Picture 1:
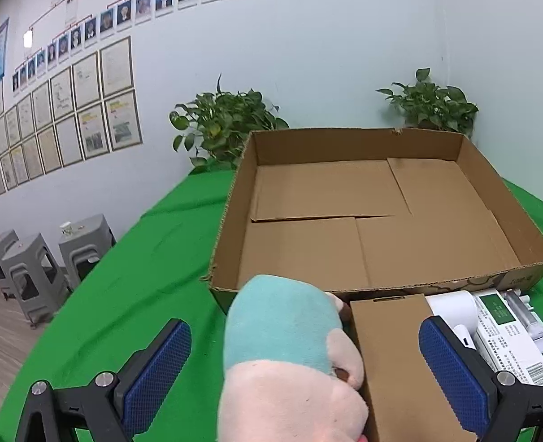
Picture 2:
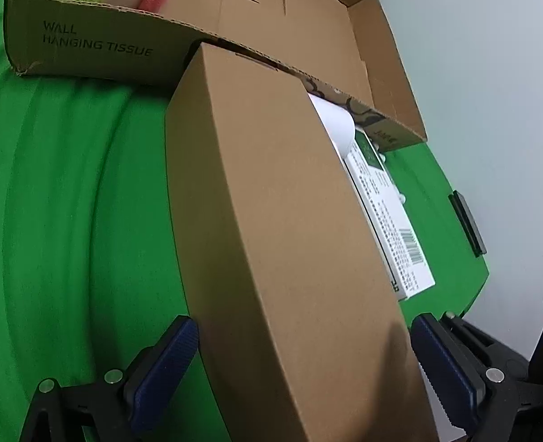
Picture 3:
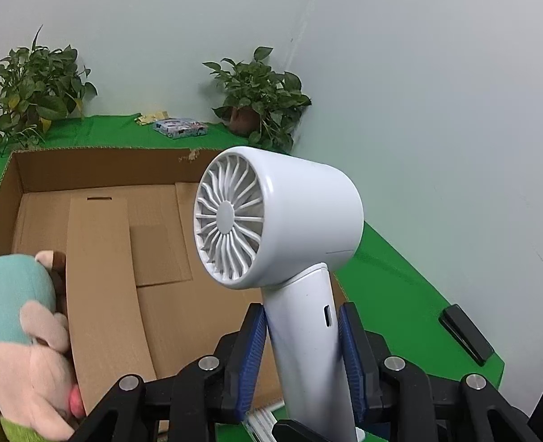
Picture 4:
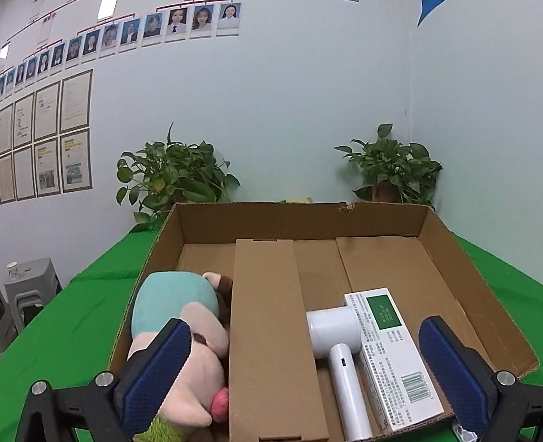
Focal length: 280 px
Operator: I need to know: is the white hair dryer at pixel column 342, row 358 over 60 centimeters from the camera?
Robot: No
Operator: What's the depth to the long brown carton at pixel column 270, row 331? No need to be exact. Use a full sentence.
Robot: Relative to the camera, the long brown carton at pixel column 270, row 331 sits at a depth of 27 centimeters.
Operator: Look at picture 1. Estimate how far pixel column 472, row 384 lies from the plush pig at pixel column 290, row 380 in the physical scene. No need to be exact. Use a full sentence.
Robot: Measured in 3D, the distance from the plush pig at pixel column 290, row 380 to pixel column 472, row 384 is 14 centimeters.
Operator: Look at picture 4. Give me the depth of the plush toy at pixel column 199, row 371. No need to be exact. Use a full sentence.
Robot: Looking through the camera, the plush toy at pixel column 199, row 371 is about 20 centimeters away.
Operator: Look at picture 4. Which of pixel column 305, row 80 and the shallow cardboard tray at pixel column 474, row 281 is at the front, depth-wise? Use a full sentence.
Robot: Depth-wise, of pixel column 305, row 80 and the shallow cardboard tray at pixel column 474, row 281, the nearer is the shallow cardboard tray at pixel column 474, row 281.
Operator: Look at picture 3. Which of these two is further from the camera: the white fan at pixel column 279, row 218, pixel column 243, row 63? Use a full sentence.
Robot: Ranking the white fan at pixel column 279, row 218 and pixel column 243, row 63 by depth, the farther comes out as pixel column 243, row 63.
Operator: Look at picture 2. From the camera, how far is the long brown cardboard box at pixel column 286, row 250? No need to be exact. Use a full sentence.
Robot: The distance from the camera to the long brown cardboard box at pixel column 286, row 250 is 10 centimeters.
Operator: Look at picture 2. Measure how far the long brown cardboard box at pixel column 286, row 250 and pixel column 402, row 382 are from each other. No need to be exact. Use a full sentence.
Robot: The vector from the long brown cardboard box at pixel column 286, row 250 to pixel column 402, row 382 has a length of 8 centimeters.
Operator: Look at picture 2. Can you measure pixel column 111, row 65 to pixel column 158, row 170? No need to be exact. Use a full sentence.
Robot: The actual distance between pixel column 111, row 65 and pixel column 158, row 170 is close to 9 centimeters.
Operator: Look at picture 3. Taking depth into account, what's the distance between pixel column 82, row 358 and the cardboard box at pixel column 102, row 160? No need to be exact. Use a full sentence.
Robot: Taking depth into account, pixel column 82, row 358 and the cardboard box at pixel column 102, row 160 are 28 centimeters apart.
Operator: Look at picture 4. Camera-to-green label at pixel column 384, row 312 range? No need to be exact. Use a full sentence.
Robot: The range from the camera to the green label at pixel column 384, row 312 is 32 centimeters.
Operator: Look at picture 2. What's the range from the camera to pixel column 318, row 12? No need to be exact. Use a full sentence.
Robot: Pixel column 318, row 12 is at a depth of 37 centimeters.
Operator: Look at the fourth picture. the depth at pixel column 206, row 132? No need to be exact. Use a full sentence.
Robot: Pixel column 206, row 132 lies at roughly 134 centimeters from the camera.
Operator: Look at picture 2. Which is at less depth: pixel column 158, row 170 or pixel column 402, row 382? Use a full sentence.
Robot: Of pixel column 402, row 382 and pixel column 158, row 170, the one nearer the lens is pixel column 402, row 382.
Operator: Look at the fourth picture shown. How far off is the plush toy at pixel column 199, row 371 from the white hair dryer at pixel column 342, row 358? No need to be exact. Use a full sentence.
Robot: A string stretched from the white hair dryer at pixel column 342, row 358 to the plush toy at pixel column 199, row 371 would measure 15 centimeters.
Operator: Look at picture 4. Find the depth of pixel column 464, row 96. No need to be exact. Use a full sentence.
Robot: From the lens, pixel column 464, row 96 is about 85 centimeters away.
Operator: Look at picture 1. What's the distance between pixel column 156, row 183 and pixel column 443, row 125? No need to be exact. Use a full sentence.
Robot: The distance of pixel column 156, row 183 from pixel column 443, row 125 is about 172 centimeters.
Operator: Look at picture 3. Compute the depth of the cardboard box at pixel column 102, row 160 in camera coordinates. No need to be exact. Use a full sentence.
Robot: The depth of the cardboard box at pixel column 102, row 160 is 36 centimeters.
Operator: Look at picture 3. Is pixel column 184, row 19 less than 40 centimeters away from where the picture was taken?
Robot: No
